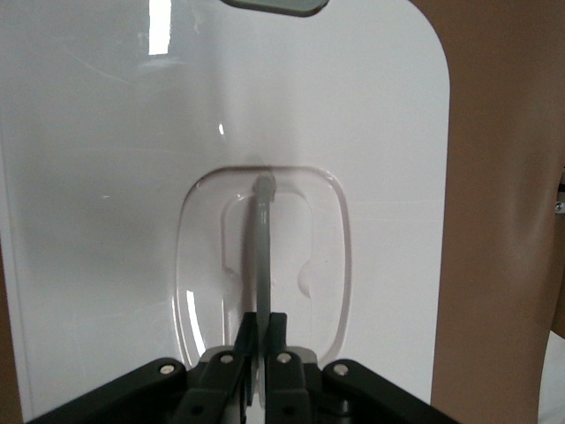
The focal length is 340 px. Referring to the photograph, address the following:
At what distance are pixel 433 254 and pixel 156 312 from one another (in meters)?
0.176

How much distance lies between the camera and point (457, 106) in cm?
41.4

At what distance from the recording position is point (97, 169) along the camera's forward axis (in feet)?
0.565

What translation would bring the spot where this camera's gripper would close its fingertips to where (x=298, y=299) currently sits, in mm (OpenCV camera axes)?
(19, -12, 43)

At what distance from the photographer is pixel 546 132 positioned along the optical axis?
44.6 centimetres

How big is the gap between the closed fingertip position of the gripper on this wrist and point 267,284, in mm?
30

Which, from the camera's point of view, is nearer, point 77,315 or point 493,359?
point 77,315

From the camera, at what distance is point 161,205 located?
18.3 centimetres

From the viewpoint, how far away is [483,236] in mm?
465

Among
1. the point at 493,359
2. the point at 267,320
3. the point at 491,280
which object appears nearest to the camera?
the point at 267,320

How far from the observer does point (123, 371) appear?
0.188 m

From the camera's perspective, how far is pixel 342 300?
0.218m

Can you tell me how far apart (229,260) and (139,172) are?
66mm

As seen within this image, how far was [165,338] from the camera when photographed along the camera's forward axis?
191mm

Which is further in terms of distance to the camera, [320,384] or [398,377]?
[398,377]

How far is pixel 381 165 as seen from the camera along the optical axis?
0.208 m

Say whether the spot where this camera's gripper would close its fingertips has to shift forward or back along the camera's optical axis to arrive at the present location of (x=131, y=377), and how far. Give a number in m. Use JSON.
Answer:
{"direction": "back", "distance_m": 0.058}

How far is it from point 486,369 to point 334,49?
55.4cm

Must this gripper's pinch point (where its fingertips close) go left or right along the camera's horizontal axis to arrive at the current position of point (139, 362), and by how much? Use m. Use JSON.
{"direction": "left", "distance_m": 0.071}

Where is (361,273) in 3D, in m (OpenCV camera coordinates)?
(0.049, 0.037, 0.218)

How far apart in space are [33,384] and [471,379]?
570 mm

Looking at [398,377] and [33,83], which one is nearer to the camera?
[33,83]

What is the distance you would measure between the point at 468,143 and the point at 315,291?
334 mm

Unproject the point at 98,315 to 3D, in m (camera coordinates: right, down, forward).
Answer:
(-0.102, 0.054, 0.185)

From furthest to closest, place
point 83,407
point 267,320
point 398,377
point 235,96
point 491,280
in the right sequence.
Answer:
point 491,280 > point 398,377 > point 235,96 > point 267,320 > point 83,407

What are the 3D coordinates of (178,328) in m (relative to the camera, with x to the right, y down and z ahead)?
(-0.060, 0.063, 0.191)

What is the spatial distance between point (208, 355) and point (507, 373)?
0.595m
